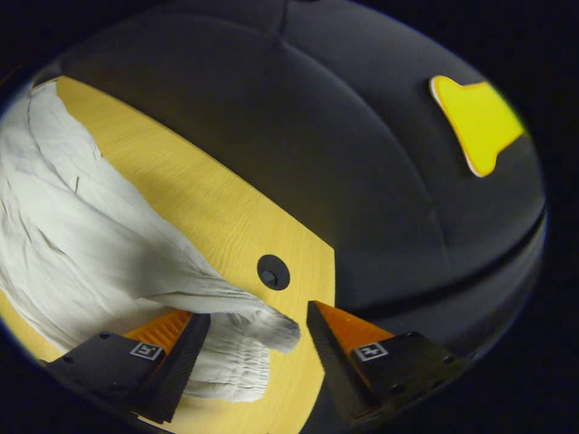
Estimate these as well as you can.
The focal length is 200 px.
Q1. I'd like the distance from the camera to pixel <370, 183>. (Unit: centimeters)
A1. 25.6

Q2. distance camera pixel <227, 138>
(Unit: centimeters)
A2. 26.8

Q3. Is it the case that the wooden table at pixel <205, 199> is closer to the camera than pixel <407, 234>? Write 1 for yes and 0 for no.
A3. 1

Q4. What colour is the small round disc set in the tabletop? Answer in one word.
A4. Black

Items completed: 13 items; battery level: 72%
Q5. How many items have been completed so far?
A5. So far, 13 items have been completed.

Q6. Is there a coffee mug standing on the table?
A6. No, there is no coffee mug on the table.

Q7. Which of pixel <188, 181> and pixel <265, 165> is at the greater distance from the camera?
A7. pixel <265, 165>

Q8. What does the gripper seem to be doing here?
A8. Handling a piece of clothing or cloth

